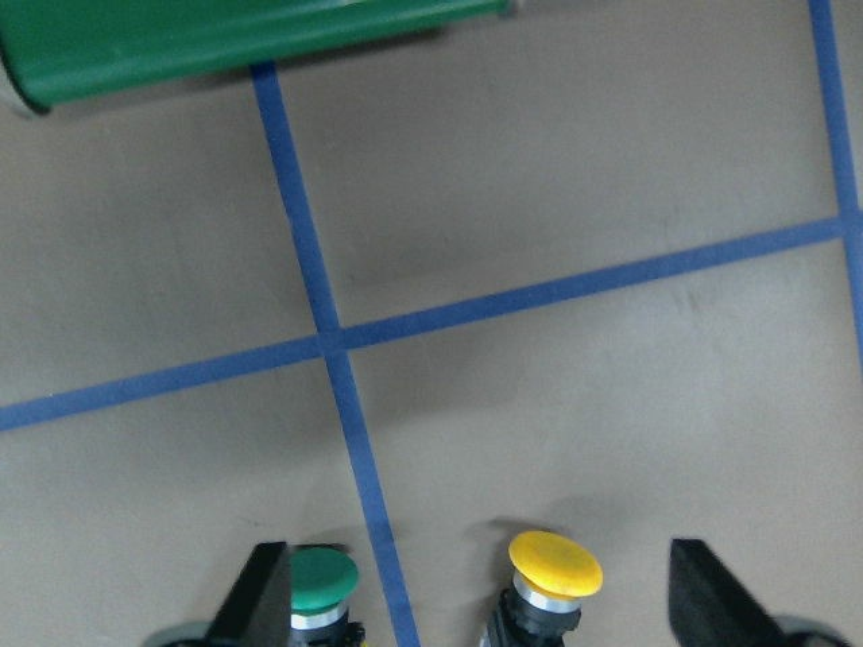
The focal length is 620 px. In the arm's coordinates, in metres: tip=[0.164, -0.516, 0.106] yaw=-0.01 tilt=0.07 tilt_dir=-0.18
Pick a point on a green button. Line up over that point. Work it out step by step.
Green button: at (325, 576)
Where the gripper would land: (446, 430)
Offset right in the picture: about -0.051 m
Offset up in the picture: about -0.055 m
Picture right, in the arm's axes = (cos(yaw), sin(yaw)) = (cos(-0.01), sin(-0.01)) = (1.000, -0.010)
Picture up, in the arm's axes = (-sin(yaw), cos(yaw)) = (0.010, 1.000)
Move = offset right * picture right + offset up * picture up = -0.051 * (1.000, -0.010) + (-0.055) * (0.010, 1.000) = (-0.052, -0.054) m
Goal = tip + move = (0.164, -0.516) + (-0.052, -0.054) = (0.112, -0.570) m
Length of the move = sqrt((-0.052)^2 + (-0.054)^2) = 0.075 m
Already lined up (within 0.02 m)? 0.075 >= 0.02, so no
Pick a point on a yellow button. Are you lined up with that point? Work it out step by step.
Yellow button: at (553, 562)
Where the gripper would land: (446, 430)
Offset right in the picture: about 0.043 m
Offset up in the picture: about -0.053 m
Picture right, in the arm's axes = (cos(yaw), sin(yaw)) = (cos(-0.01), sin(-0.01)) = (1.000, -0.010)
Picture up, in the arm's axes = (-sin(yaw), cos(yaw)) = (0.010, 1.000)
Move = offset right * picture right + offset up * picture up = 0.043 * (1.000, -0.010) + (-0.053) * (0.010, 1.000) = (0.042, -0.053) m
Goal = tip + move = (0.164, -0.516) + (0.042, -0.053) = (0.206, -0.569) m
Length of the move = sqrt(0.042^2 + (-0.053)^2) = 0.068 m
Lined up (within 0.02 m)? 0.068 >= 0.02, so no
